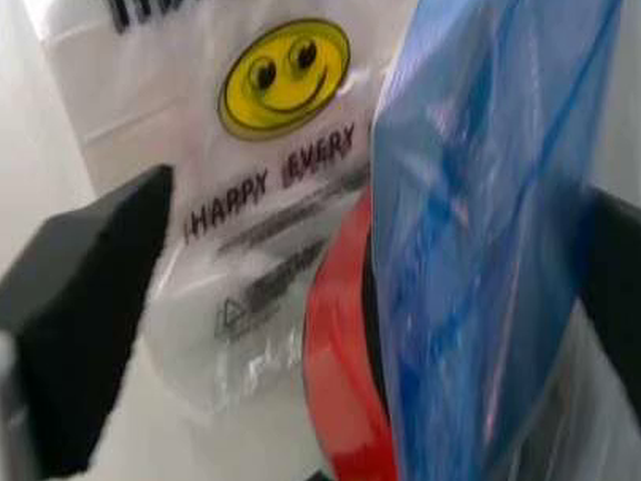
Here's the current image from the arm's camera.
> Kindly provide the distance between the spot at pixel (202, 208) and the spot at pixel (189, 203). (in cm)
1.1 cm
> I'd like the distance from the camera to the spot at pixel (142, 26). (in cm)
36.3 cm
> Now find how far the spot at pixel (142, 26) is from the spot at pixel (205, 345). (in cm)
19.3 cm
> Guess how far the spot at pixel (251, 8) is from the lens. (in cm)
39.5 cm
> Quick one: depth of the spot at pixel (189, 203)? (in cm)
40.9 cm
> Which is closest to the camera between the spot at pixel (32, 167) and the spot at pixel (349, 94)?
the spot at pixel (32, 167)
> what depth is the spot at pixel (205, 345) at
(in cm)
42.2 cm
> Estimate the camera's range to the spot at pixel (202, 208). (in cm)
41.5 cm
